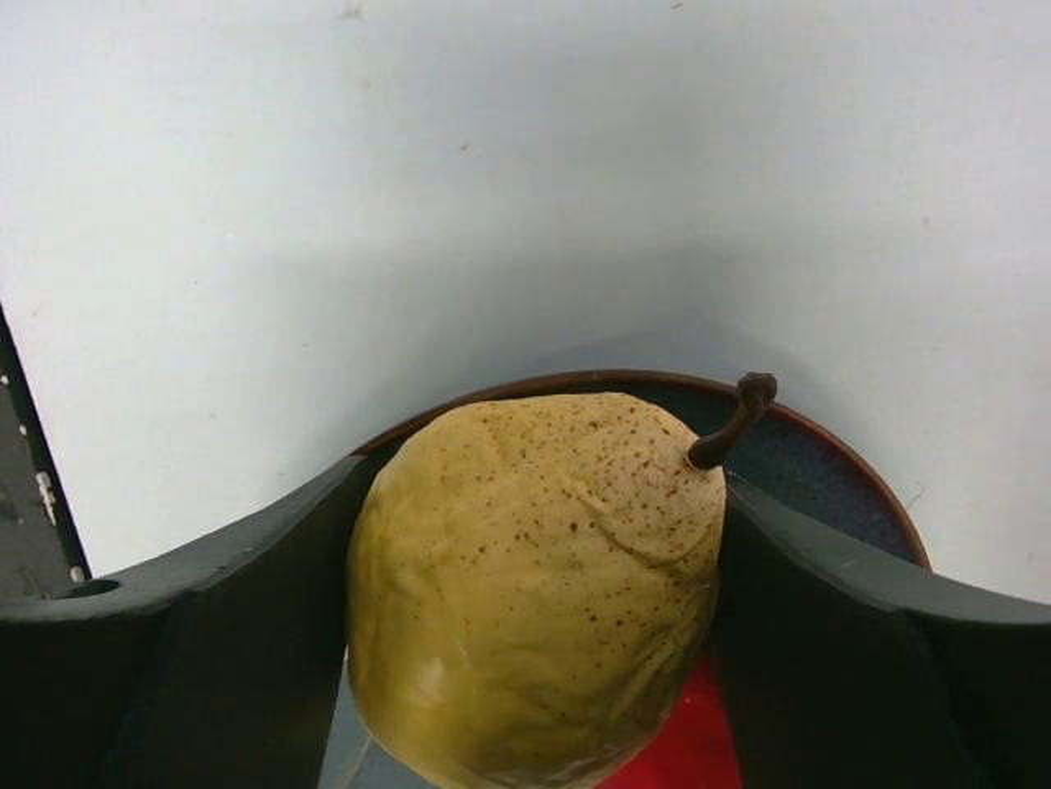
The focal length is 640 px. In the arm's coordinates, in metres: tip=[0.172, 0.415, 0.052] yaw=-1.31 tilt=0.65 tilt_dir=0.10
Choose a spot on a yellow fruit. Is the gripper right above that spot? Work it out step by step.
Yellow fruit: pixel (534, 576)
Going straight down, the gripper lands at: (521, 463)
Offset right in the picture ≈ -0.004 m
Offset up in the picture ≈ 0.003 m
Picture right, in the arm's axes = (cos(yaw), sin(yaw)) = (cos(-1.31), sin(-1.31)) = (0.258, -0.966)
Picture up, in the arm's axes = (-sin(yaw), cos(yaw)) = (0.966, 0.258)
Move = offset right · picture right + offset up · picture up = -0.004 · (0.258, -0.966) + 0.003 · (0.966, 0.258) = (0.002, 0.005) m
Goal = tip + move = (0.172, 0.415) + (0.002, 0.005) = (0.174, 0.420) m
Length of the move = √(0.002² + 0.005²) = 0.005 m
Lined up (within 0.02 m)? 0.005 < 0.02, so yes
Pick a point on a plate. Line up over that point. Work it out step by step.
Plate: pixel (813, 477)
Going straight down, the gripper lands at: (521, 463)
Offset right in the picture ≈ 0.079 m
Offset up in the picture ≈ -0.011 m
Picture right, in the arm's axes = (cos(yaw), sin(yaw)) = (cos(-1.31), sin(-1.31)) = (0.258, -0.966)
Picture up, in the arm's axes = (-sin(yaw), cos(yaw)) = (0.966, 0.258)
Move = offset right · picture right + offset up · picture up = 0.079 · (0.258, -0.966) + (-0.011) · (0.966, 0.258) = (0.010, -0.079) m
Goal = tip + move = (0.172, 0.415) + (0.010, -0.079) = (0.182, 0.336) m
Length of the move = √(0.010² + (-0.079)²) = 0.080 m
Lined up to begin with (within 0.02 m)? 0.080 ≥ 0.02, so no
